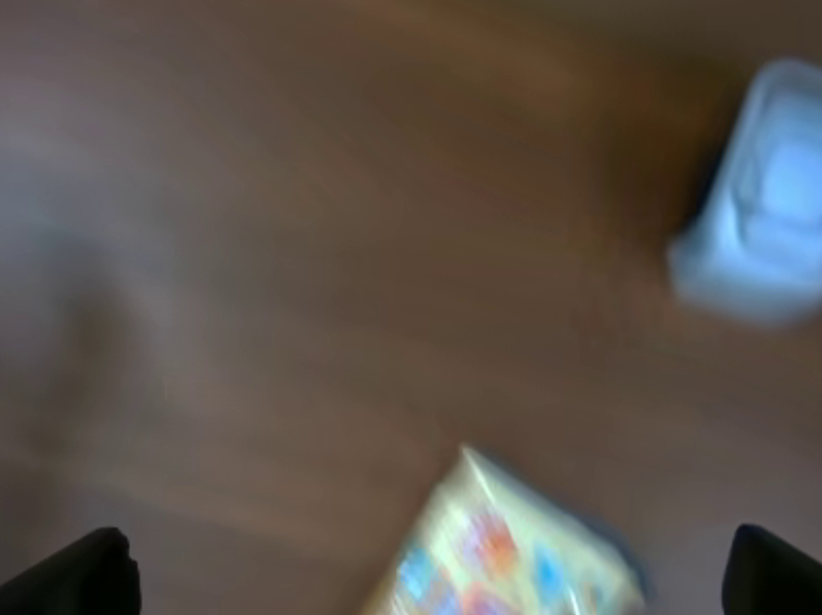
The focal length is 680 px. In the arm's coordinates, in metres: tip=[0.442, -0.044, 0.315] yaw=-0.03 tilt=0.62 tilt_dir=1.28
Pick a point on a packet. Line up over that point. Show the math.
Packet: pixel (510, 591)
Going straight down, the gripper lands at: (333, 450)
Offset right in the picture ≈ 0.106 m
Offset up in the picture ≈ -0.082 m
Picture right, in the arm's axes = (cos(yaw), sin(yaw)) = (cos(-0.03), sin(-0.03)) = (1.000, -0.030)
Picture up, in the arm's axes = (-sin(yaw), cos(yaw)) = (0.030, 1.000)
Move = offset right × picture right + offset up × picture up = 0.106 × (1.000, -0.030) + (-0.082) × (0.030, 1.000) = (0.104, -0.085) m
Target = tip + move = (0.442, -0.044) + (0.104, -0.085) = (0.546, -0.129) m
Distance to move = √(0.104² + (-0.085)²) = 0.134 m
Lined up already (within 0.02 m)? 0.134 ≥ 0.02, so no
